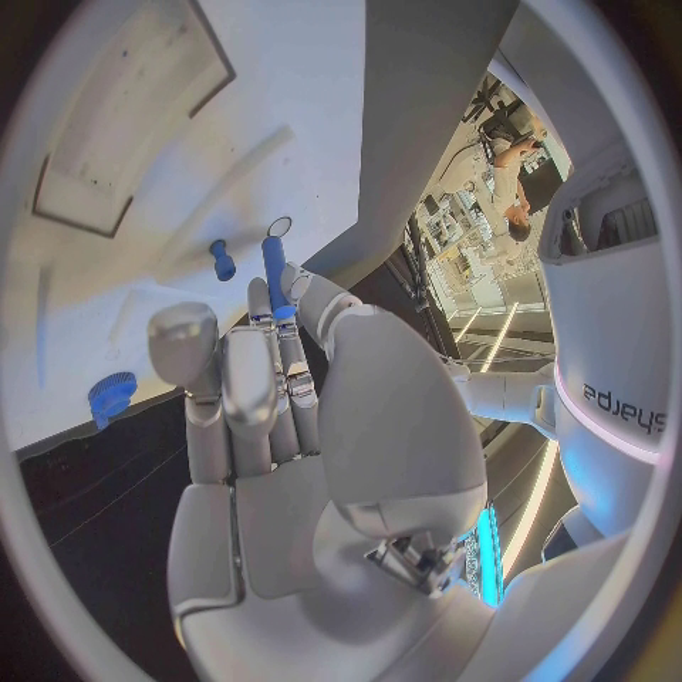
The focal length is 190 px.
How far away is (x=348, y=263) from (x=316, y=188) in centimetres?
25.7

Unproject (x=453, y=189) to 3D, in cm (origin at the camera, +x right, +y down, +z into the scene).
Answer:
(158.7, -160.3, 195.6)

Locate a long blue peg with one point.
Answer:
(273,274)

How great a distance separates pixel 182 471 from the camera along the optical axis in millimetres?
568

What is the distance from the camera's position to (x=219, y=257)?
10.5 cm

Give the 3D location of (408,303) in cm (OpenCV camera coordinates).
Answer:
(27.3, -10.9, 67.3)

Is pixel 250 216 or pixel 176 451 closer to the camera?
pixel 250 216

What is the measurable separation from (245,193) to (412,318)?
661mm

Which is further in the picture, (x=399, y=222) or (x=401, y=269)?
(x=401, y=269)

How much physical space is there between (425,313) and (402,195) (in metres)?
0.493

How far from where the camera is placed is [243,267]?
15.2 cm

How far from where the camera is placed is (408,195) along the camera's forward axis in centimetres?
25.9

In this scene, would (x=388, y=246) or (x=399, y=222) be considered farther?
(x=388, y=246)

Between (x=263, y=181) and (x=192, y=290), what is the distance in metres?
0.088

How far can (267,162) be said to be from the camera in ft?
0.286

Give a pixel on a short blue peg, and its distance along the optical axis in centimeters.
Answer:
[220, 259], 10.5 centimeters

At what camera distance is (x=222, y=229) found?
102mm

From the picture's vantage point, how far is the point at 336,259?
0.312 m

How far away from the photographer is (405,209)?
1.021 ft
